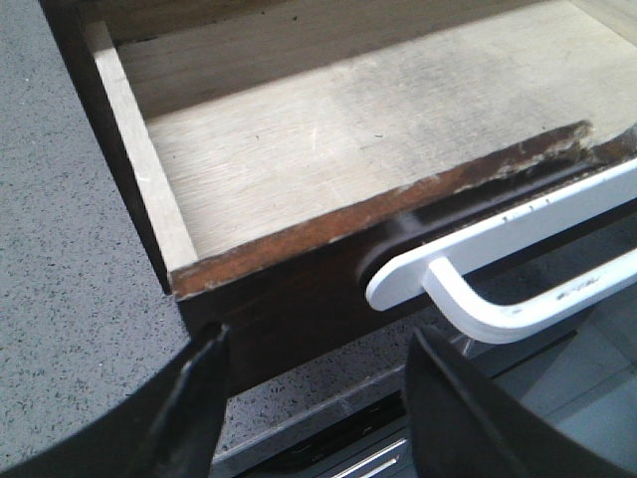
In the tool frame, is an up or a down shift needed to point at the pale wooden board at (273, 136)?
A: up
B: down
A
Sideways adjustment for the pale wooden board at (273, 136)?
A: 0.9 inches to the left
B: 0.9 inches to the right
A
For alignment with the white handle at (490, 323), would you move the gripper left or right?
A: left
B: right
B
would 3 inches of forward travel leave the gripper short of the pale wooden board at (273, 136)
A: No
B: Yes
B
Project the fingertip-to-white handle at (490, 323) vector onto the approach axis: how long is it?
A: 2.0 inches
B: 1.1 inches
B
